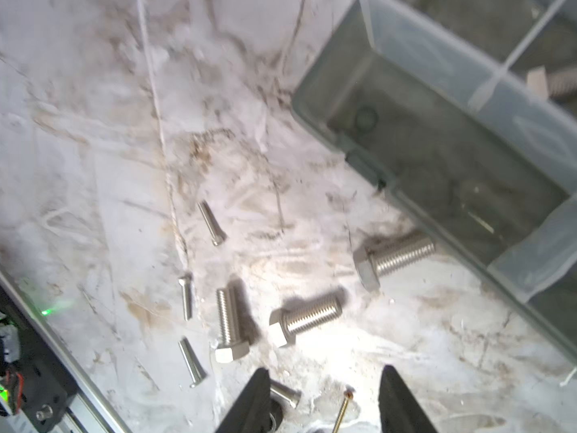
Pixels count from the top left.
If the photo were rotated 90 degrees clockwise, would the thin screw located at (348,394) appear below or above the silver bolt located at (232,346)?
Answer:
Below
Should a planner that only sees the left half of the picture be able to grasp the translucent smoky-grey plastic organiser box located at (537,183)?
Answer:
No
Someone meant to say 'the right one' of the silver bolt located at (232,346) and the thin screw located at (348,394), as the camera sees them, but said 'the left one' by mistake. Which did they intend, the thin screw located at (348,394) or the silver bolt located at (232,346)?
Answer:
The thin screw
